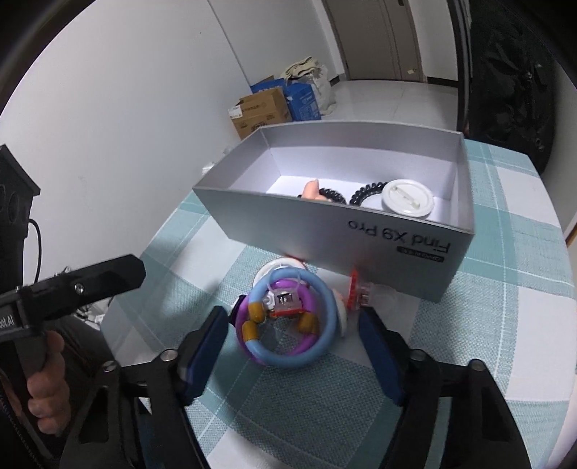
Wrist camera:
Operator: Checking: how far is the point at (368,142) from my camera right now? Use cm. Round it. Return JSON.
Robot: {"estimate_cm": 16}
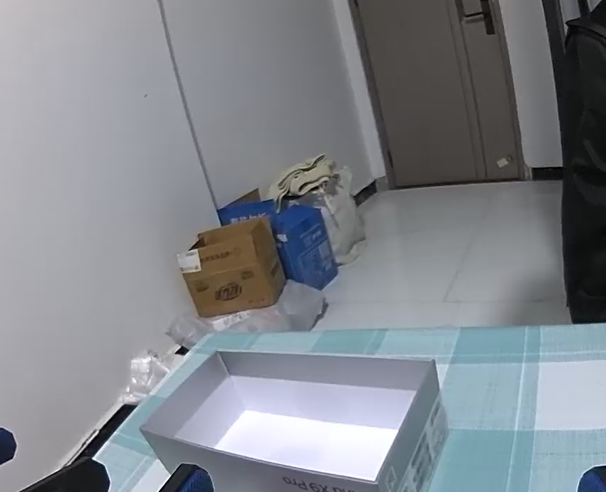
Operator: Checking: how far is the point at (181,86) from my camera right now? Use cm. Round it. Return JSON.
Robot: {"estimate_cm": 142}
